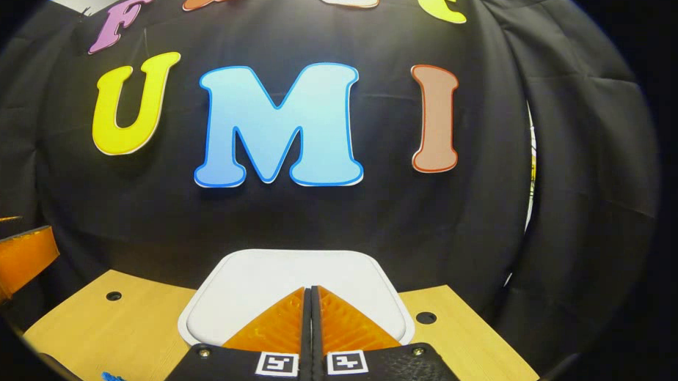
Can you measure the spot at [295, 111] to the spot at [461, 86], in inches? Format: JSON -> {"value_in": 15.9}
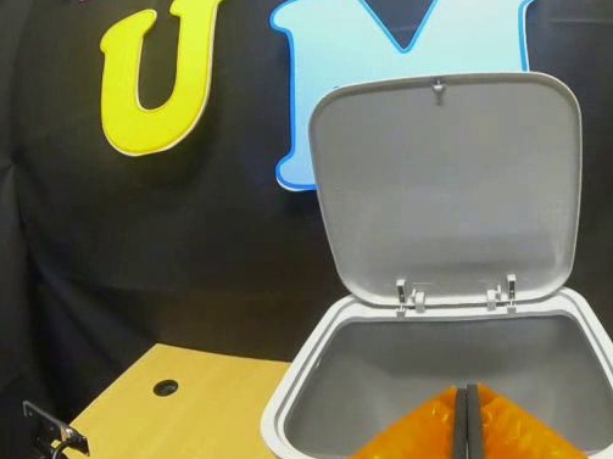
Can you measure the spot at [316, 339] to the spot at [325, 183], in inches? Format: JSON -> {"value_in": 4.4}
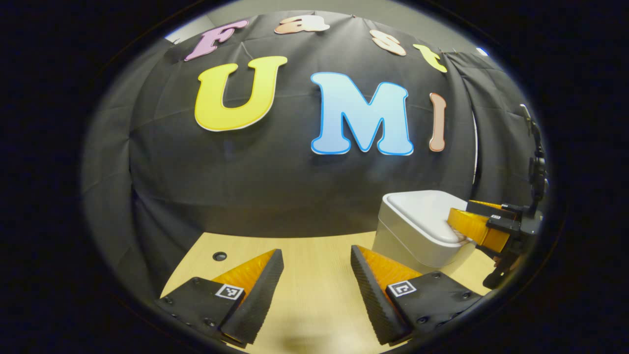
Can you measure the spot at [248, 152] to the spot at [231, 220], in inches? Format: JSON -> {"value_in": 11.9}
